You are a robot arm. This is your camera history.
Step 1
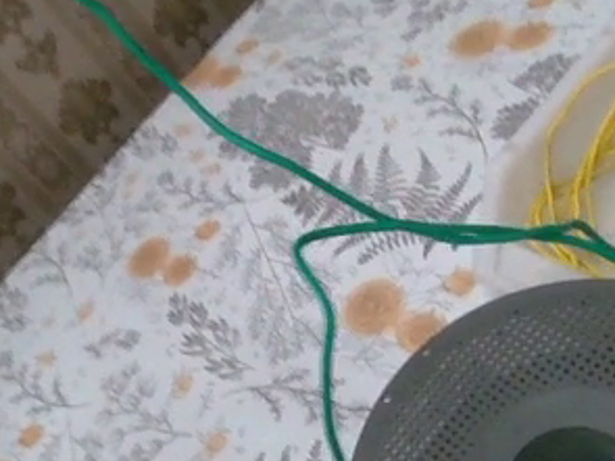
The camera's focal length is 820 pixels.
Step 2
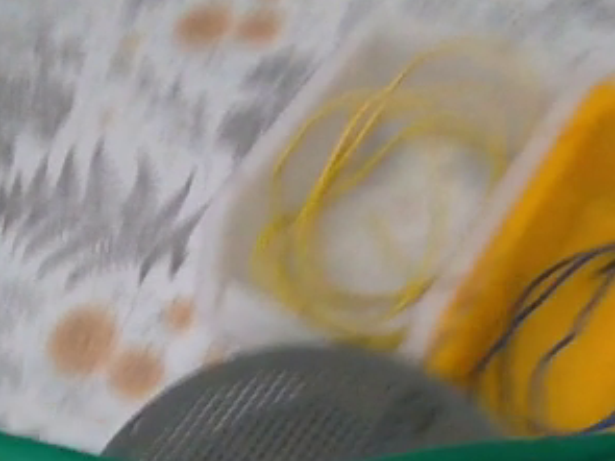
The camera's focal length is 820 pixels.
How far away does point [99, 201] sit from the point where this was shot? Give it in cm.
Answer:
49.4
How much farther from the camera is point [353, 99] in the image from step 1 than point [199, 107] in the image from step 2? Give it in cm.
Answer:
13.2
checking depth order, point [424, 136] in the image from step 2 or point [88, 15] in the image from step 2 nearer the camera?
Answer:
point [424, 136] in the image from step 2
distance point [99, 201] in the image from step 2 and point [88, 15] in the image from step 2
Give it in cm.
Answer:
17.2
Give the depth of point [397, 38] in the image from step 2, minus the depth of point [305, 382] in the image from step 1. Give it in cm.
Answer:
-8.6
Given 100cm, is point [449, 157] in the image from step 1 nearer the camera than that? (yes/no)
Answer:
yes
